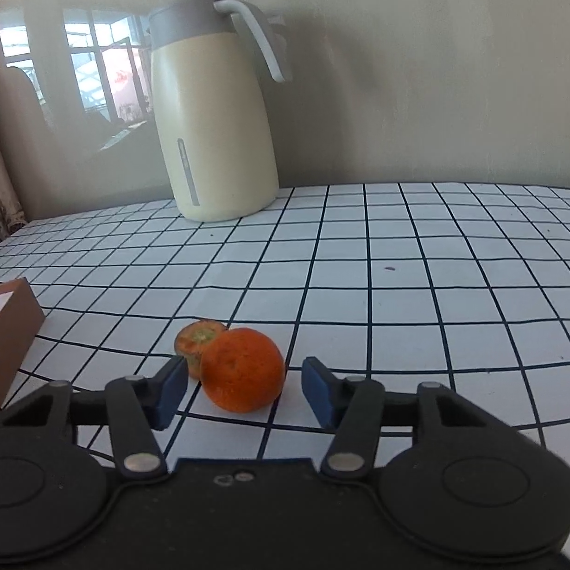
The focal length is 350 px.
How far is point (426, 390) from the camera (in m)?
0.083
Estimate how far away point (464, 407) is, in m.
0.071
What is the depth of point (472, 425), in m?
0.067
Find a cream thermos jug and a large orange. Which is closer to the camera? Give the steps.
Cream thermos jug: at (208, 102), depth ~ 32.8 cm
Large orange: at (242, 378), depth ~ 13.7 cm
Comparison: 13.7 < 32.8
Answer: large orange
